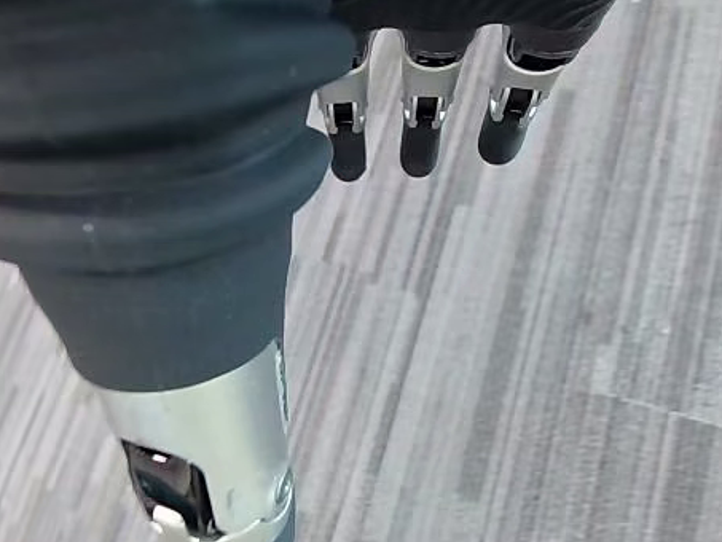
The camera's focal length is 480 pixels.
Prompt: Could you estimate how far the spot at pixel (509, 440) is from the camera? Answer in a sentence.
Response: The camera is separated from the spot at pixel (509, 440) by 61.1 centimetres.

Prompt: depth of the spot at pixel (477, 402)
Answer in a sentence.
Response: From the lens, the spot at pixel (477, 402) is about 64.6 centimetres away.

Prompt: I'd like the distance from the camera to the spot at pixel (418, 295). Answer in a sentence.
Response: The spot at pixel (418, 295) is at a depth of 73.2 centimetres.

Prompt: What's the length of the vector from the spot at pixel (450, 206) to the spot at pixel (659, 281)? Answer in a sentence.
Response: As the crow flies, the spot at pixel (450, 206) to the spot at pixel (659, 281) is 29.0 centimetres.

